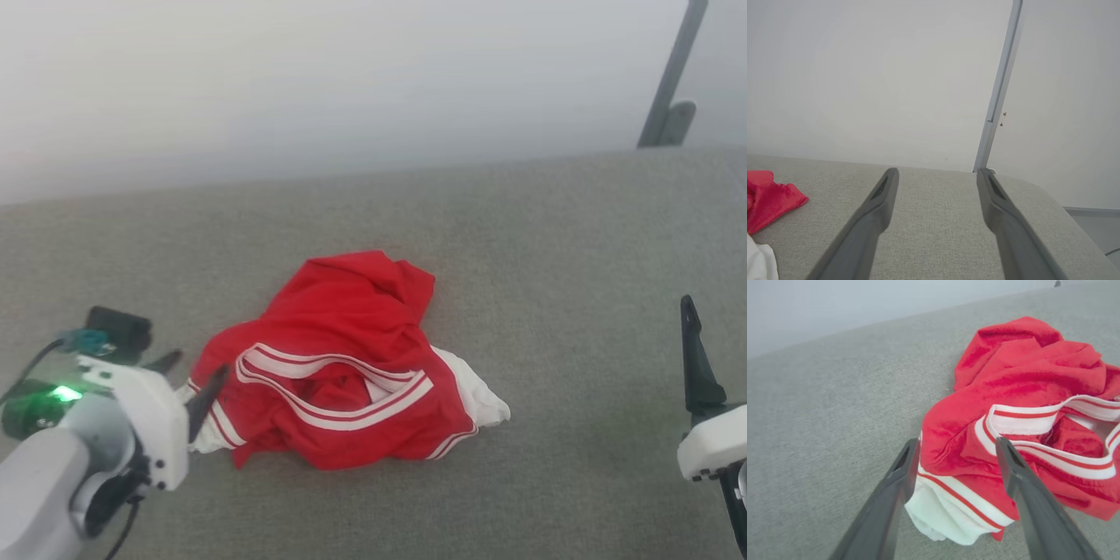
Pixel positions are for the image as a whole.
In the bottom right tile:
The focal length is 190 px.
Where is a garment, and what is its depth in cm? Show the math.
Pixel: (1041, 377)
Endpoints: (958, 542), (1100, 354)
Size in pixels = sqrt((1100 - 958)^2 + (542 - 354)^2) = 236 px
Actual size ≈ 20.5 cm
Depth = focal length * actual size / size in pixels = 190 * 20.5 / 236 = 16.5 cm
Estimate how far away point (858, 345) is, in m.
0.277
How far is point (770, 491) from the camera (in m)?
0.169
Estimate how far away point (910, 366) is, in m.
0.252
